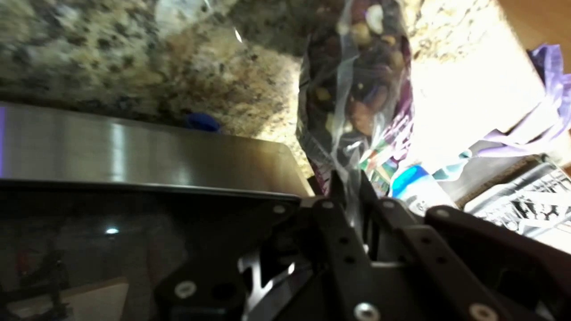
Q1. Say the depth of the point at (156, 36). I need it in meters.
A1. 0.180

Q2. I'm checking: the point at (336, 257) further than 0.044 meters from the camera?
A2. yes

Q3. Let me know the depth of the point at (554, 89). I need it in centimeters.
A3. 53.1

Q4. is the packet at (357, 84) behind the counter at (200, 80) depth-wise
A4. no

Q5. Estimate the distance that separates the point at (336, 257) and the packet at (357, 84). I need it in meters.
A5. 0.083

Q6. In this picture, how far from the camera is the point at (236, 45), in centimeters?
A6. 20.6

